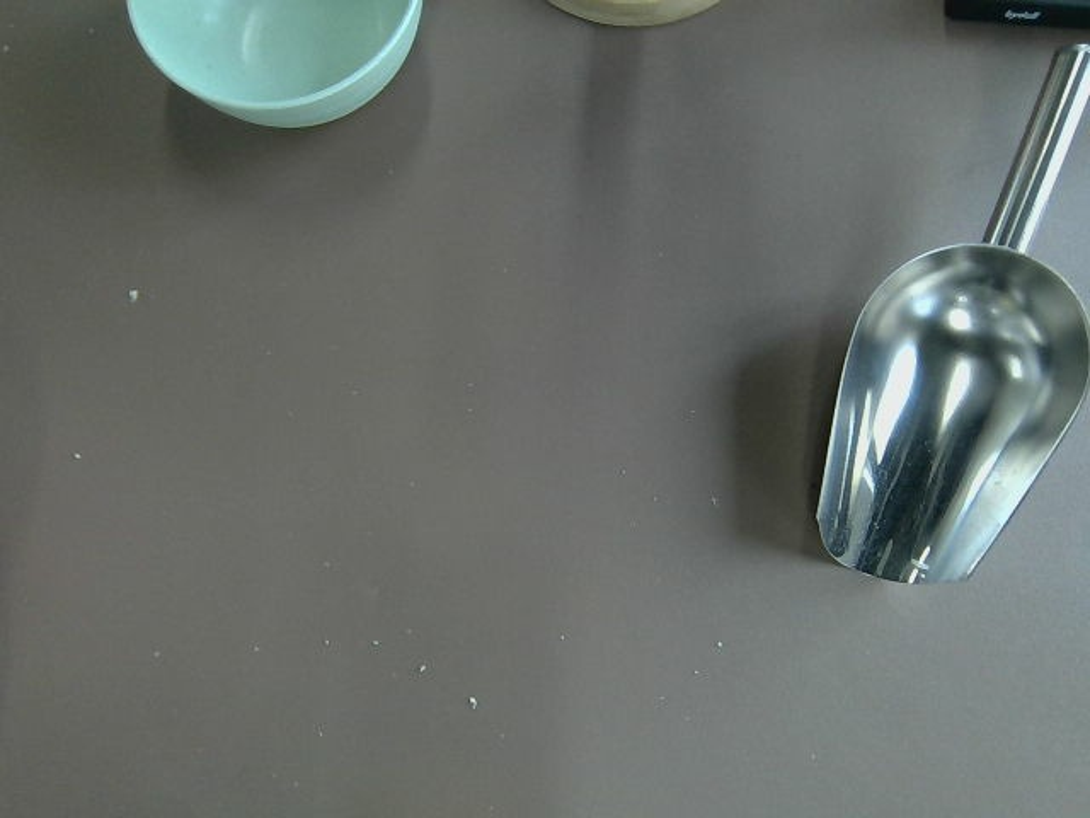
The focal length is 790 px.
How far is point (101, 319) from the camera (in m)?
0.387
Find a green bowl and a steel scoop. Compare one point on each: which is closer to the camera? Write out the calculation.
Green bowl: at (285, 63), depth ≈ 39.5 cm
Steel scoop: at (963, 382), depth ≈ 33.9 cm
Depths: 33.9 < 39.5
Closer to the camera: steel scoop
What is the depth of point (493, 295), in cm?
38.0
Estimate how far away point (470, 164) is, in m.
0.391
